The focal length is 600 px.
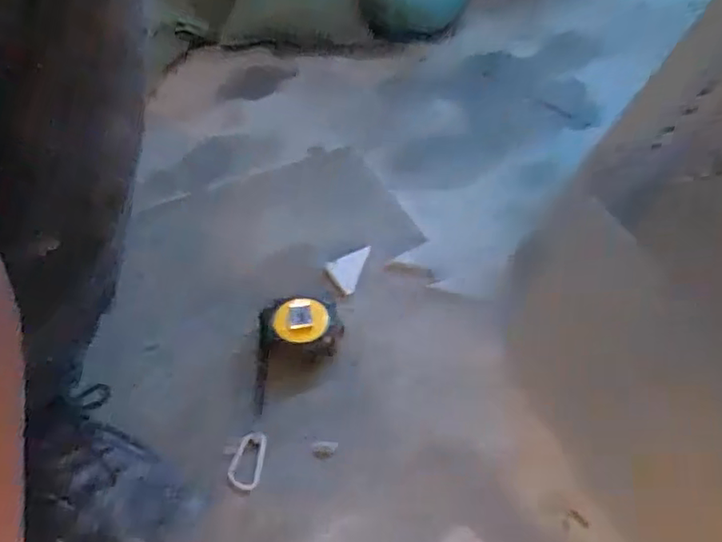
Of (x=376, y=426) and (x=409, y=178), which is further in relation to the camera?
(x=409, y=178)

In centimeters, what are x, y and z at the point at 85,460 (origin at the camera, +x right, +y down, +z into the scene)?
(-21.6, 14.9, 46.4)

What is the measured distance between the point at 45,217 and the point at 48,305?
70mm

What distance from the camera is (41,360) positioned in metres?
0.416

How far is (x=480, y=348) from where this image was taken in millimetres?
622

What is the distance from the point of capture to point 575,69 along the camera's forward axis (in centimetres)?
108.7

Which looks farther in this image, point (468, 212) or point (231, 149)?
point (231, 149)

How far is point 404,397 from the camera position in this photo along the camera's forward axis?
23.57 inches

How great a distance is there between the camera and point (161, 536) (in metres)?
0.454

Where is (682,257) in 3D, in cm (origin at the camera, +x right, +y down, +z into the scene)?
(25.3, -1.1, 47.4)

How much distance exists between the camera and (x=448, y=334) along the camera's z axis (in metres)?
0.637

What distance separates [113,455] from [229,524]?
0.116 m

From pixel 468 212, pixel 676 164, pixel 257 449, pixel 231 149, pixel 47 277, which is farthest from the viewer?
pixel 231 149

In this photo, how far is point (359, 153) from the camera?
0.877 m

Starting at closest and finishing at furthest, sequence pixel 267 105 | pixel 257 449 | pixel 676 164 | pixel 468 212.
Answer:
pixel 676 164 < pixel 257 449 < pixel 468 212 < pixel 267 105

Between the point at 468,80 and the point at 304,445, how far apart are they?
713 mm

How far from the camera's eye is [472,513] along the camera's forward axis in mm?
536

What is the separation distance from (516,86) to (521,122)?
11.6 cm

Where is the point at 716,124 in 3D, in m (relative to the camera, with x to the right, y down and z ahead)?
(0.243, -0.101, 0.412)

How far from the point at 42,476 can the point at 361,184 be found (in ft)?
1.740

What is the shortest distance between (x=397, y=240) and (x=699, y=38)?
389 millimetres

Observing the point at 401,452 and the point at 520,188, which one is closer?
the point at 401,452

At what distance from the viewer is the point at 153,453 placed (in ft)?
1.667
